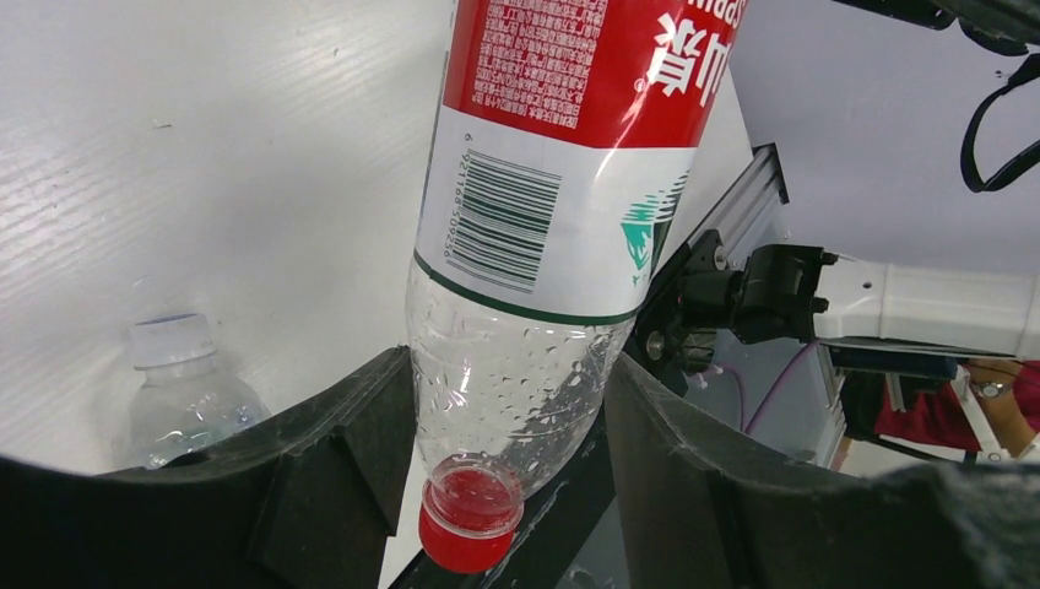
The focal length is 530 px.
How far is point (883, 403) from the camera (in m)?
1.543
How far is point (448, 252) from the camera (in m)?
0.115
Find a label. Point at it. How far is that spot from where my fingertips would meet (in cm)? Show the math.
Where the fingertips would meet: pixel (510, 359), depth ≈ 14.9 cm
Label: pixel (583, 79), depth ≈ 9.7 cm
Ahead = object depth − fingertip depth = 9.7 − 14.9 = -5.2 cm
Right of the fingertips ≈ 1.5 cm
Down from the fingertips ≈ -5.7 cm
Straight-line distance = √(ahead² + right² + down²) = √((-5.2)² + 1.5² + (-5.7)²) = 7.9 cm
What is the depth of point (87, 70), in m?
0.243
